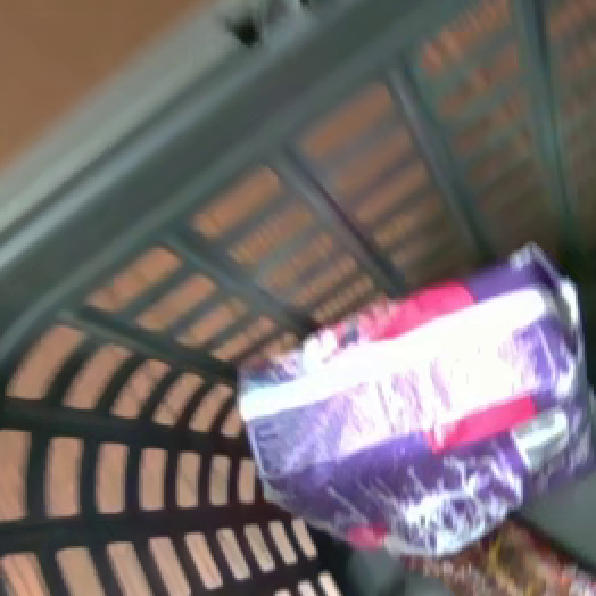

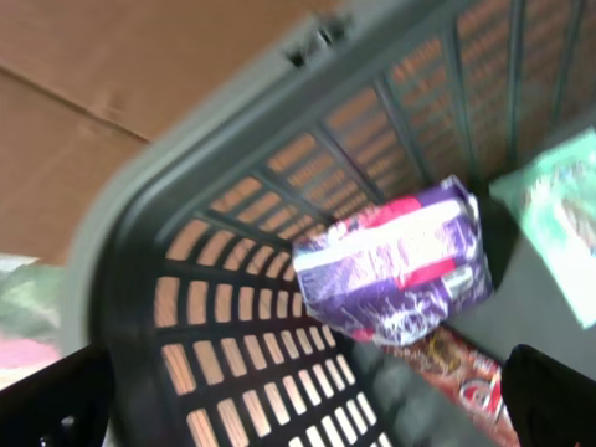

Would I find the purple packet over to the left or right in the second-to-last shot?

right

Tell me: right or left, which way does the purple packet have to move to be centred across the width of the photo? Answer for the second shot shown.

left

